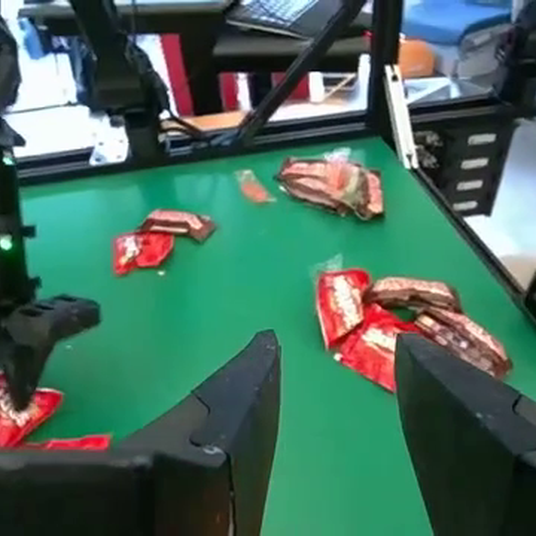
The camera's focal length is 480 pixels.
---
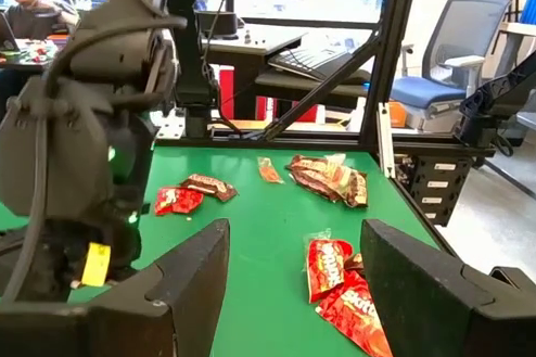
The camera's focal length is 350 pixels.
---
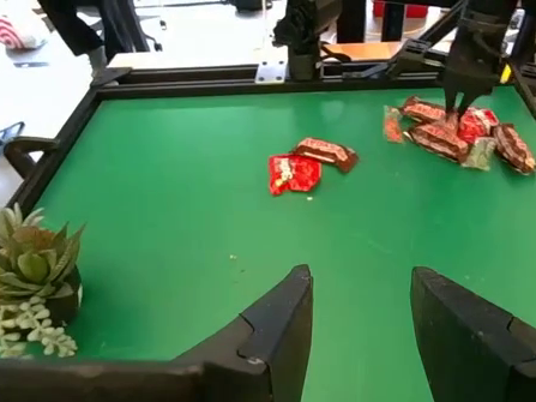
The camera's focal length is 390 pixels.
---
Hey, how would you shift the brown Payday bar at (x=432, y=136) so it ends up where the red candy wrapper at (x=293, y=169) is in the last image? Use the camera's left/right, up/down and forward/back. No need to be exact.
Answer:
8 inches left, 2 inches down, 1 inch back
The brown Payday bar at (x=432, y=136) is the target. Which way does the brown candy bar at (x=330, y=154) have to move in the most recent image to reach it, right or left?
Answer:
right
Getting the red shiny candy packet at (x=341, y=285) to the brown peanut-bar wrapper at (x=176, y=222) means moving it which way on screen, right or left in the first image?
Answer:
left
